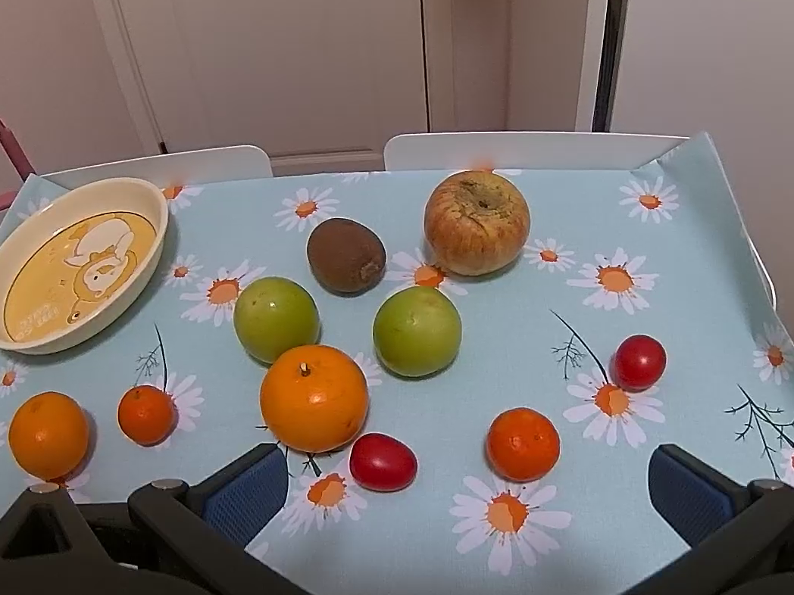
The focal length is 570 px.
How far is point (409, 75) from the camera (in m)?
1.277
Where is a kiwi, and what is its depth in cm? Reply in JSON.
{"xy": [346, 255], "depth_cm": 37.4}
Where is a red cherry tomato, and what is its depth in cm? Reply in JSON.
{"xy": [383, 462], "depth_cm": 28.5}
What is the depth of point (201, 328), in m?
0.373
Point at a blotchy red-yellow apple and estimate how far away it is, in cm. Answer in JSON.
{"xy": [478, 222], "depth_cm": 35.8}
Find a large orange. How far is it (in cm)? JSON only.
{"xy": [314, 399], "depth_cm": 28.5}
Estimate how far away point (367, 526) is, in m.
0.285
